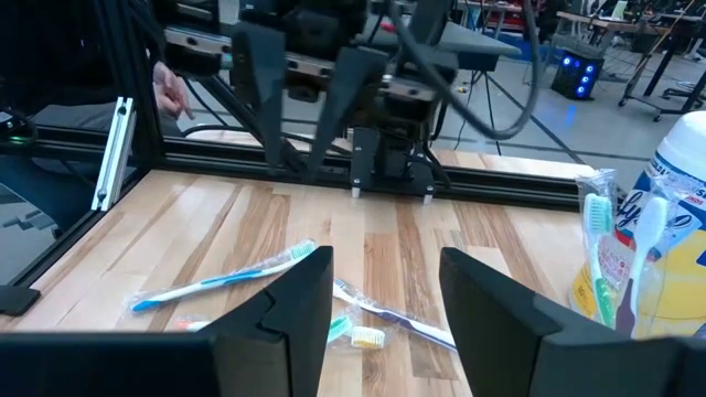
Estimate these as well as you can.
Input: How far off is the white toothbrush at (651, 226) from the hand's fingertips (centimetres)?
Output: About 20.7 cm
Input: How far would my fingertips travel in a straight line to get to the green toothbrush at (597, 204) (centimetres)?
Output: About 23.0 cm
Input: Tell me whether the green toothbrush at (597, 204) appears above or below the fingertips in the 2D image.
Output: Above
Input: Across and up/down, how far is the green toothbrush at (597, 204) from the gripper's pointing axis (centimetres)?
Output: Right by 17.0 cm, down by 4.0 cm
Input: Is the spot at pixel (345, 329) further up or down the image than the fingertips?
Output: Down
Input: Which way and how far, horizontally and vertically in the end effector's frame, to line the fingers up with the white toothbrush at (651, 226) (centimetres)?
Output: Right by 17.5 cm, down by 3.7 cm
